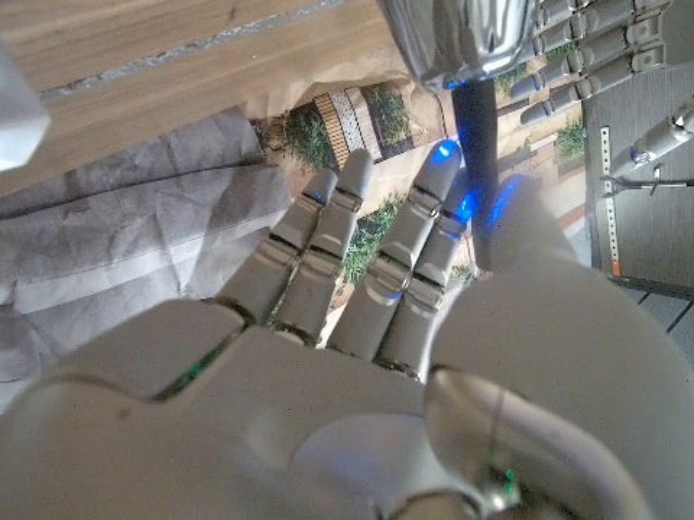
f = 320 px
distance from camera to the point at [607, 143]? Report lengths in cm. Return JSON.
Answer: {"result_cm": 157.2}
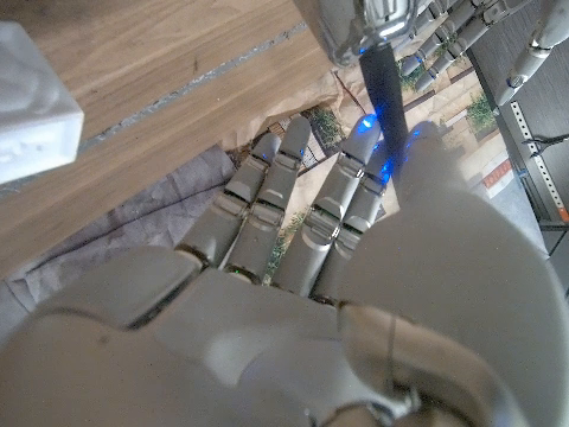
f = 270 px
distance from camera to the point at [187, 112]? Report lengths in cm. Return JSON.
Answer: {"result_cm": 36.8}
